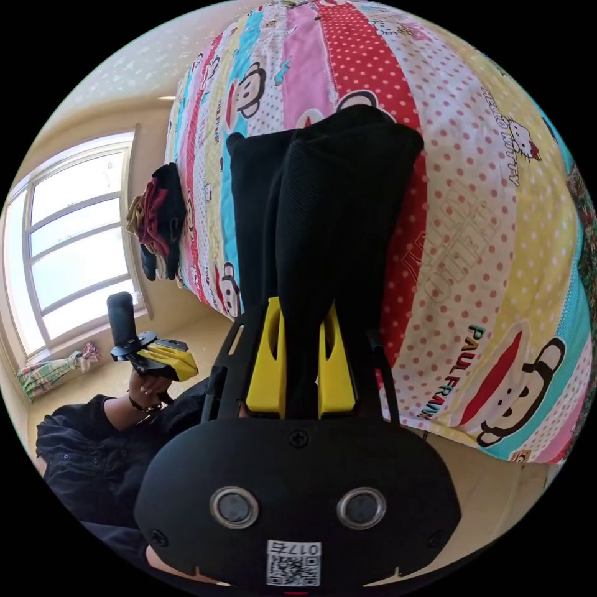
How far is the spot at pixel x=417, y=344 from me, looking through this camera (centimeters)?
16.8

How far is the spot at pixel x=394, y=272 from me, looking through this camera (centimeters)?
16.4

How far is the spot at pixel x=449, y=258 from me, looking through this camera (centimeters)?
12.7

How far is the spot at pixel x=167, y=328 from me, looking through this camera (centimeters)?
137.9

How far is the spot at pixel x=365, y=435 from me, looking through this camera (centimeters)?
4.4

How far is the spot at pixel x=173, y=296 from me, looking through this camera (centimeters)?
136.6

